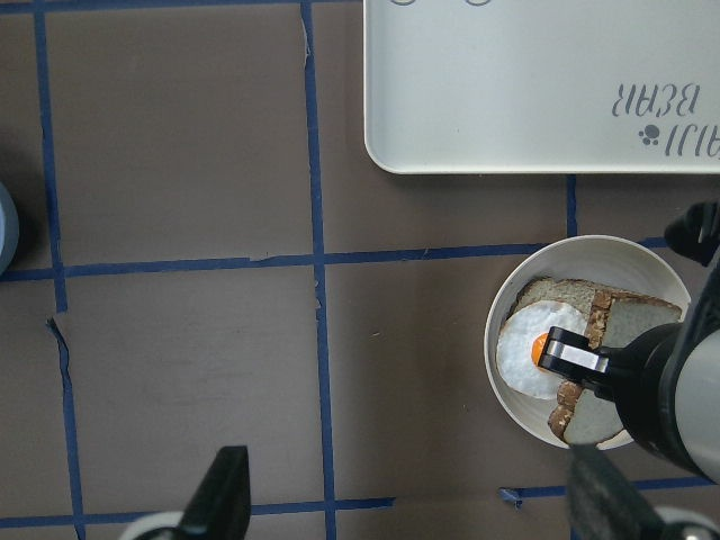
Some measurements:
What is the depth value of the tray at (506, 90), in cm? 48.4 cm
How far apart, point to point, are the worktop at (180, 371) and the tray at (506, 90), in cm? 40.5 cm
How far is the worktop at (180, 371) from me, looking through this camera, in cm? 49.4 cm
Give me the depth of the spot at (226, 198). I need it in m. 0.485 m
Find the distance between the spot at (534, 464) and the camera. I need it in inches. 20.0 in
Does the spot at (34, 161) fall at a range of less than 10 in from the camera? No
